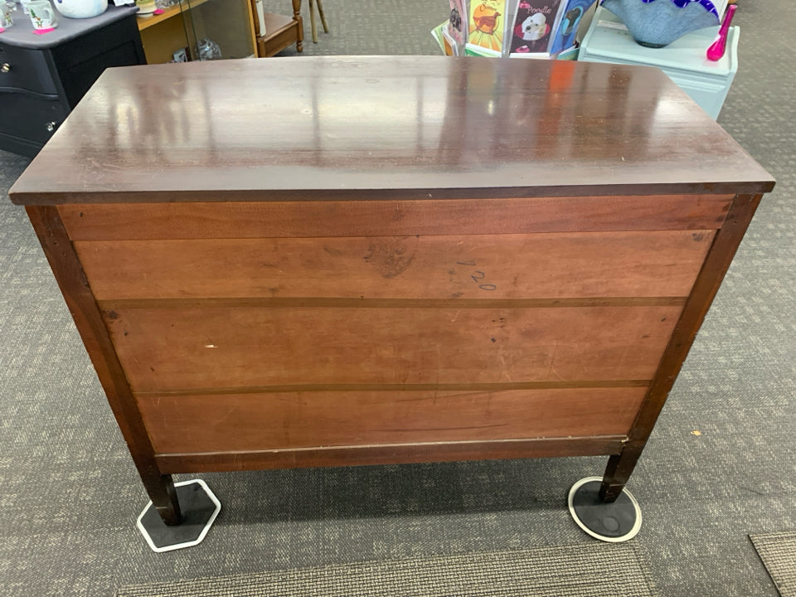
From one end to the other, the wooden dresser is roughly 107 centimeters.
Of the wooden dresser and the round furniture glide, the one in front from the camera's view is the wooden dresser.
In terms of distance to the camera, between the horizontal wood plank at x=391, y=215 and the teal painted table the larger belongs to the teal painted table.
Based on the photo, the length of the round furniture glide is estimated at 16 centimeters.
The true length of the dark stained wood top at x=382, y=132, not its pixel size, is 106 centimeters.
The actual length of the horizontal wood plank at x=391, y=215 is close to 94 centimeters.
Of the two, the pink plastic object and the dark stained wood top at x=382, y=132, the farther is the pink plastic object.
